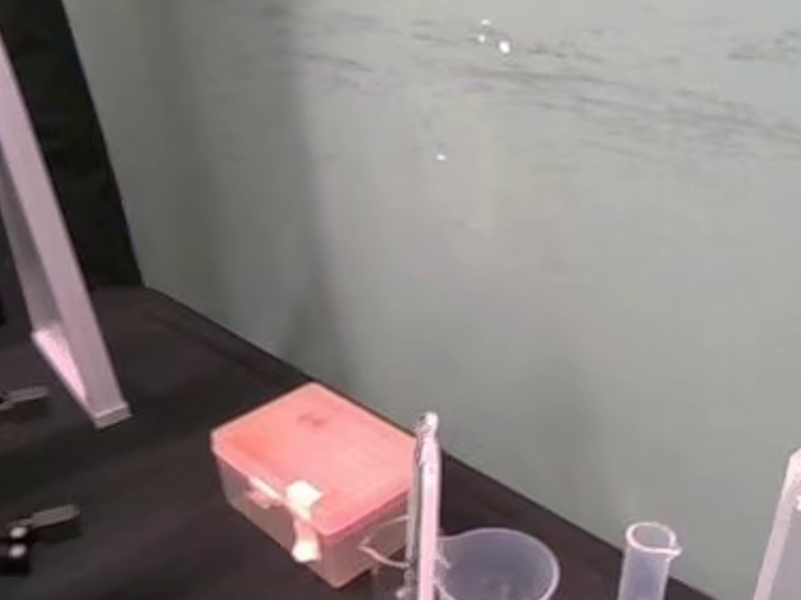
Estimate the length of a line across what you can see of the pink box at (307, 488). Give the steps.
Real size: about 9.4 cm
Opposite edges: (269, 533), (370, 414)
Size in the image = sqrt((370 - 269)^2 + (533 - 414)^2) = 156 px
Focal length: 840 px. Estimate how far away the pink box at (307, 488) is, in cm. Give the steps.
Depth = focal length * real size / size in the image = 840 * 9.4 / 156 = 50.6 cm
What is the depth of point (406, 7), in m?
0.78
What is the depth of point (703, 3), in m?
0.57
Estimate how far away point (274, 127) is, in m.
1.02
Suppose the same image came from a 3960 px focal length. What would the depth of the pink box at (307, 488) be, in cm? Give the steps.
Depth = focal length * real size / size in the image = 3960 * 9.4 / 156 = 238.6 cm
